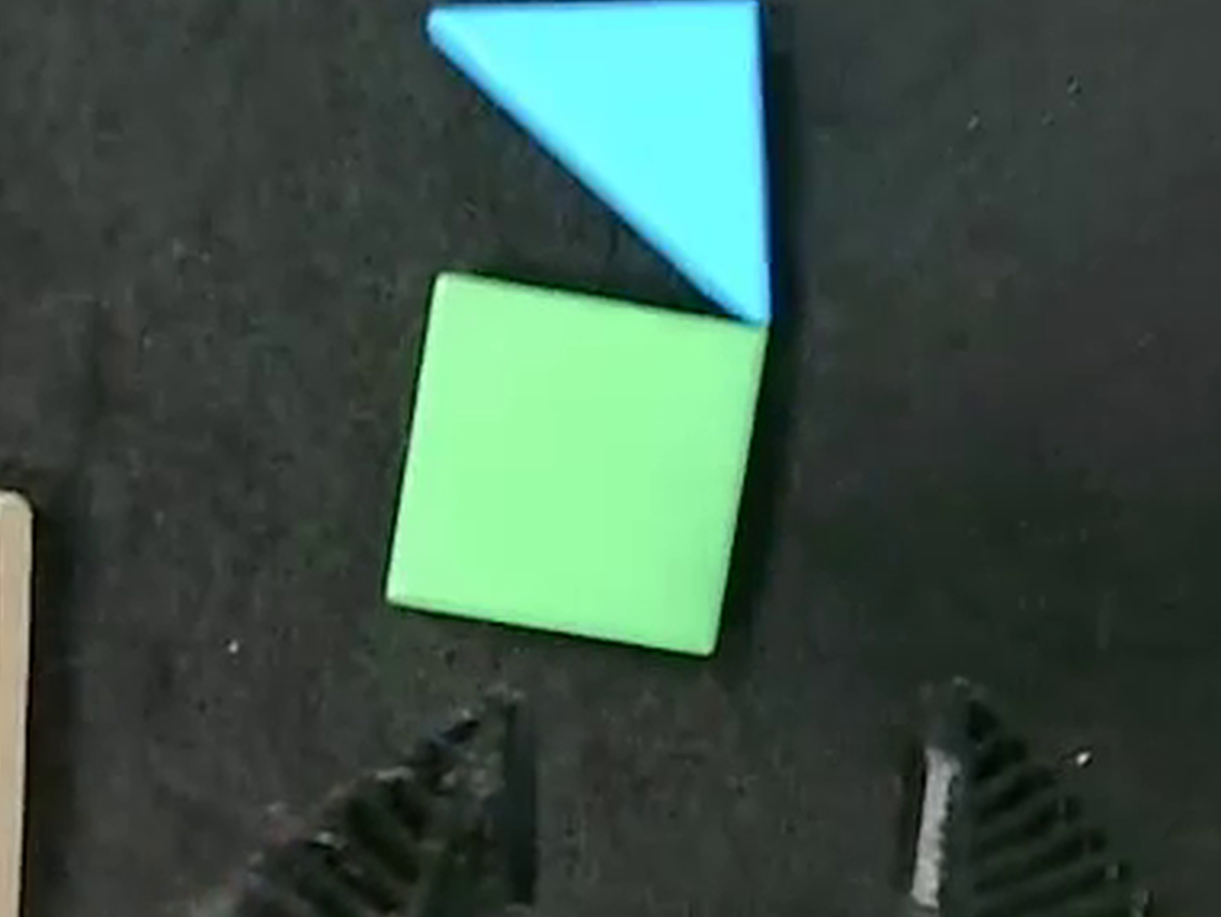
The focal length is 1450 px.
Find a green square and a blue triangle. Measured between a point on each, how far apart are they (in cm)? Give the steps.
Green square: pixel (581, 424), depth ≈ 15.3 cm
Blue triangle: pixel (639, 91), depth ≈ 15.1 cm
Difference across the image ≈ 3.5 cm
Depth difference = 15.3 − 15.1 = 0.2 cm
Straight-line distance = √(difference across the image² + depth difference²) = √(3.5² + 0.2²) = 3.5 cm
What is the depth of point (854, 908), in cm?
16.6
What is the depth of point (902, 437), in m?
0.162
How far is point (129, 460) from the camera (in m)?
0.161
